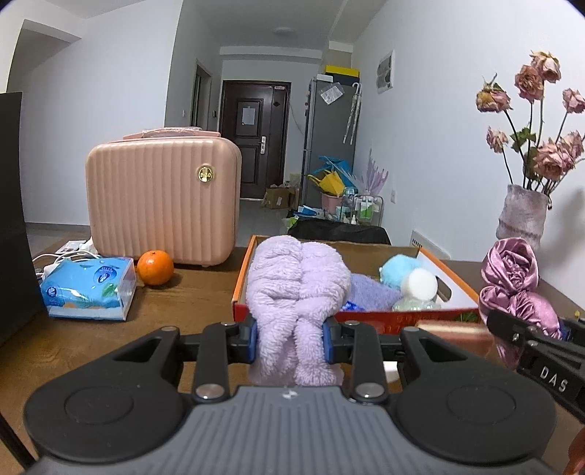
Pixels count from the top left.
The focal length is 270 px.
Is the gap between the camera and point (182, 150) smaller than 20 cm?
no
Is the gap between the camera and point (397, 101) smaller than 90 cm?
no
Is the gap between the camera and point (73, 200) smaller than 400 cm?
yes
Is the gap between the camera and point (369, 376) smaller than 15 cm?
yes
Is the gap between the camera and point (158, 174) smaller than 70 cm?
yes
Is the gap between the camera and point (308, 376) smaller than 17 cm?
yes
